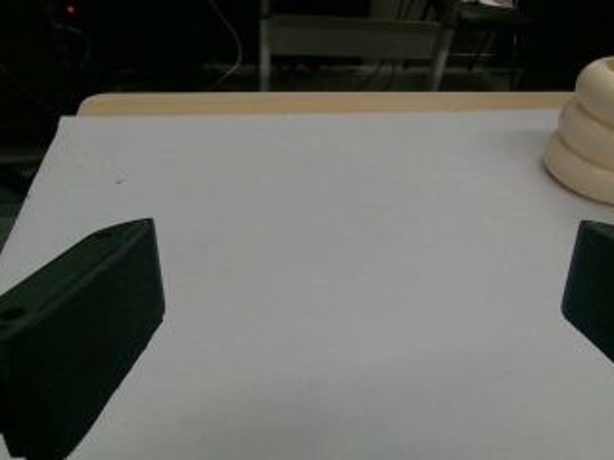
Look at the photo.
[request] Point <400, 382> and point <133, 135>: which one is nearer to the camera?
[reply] point <400, 382>
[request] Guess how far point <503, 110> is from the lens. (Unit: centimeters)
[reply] 47.9
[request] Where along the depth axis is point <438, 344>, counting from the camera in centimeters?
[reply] 23.4
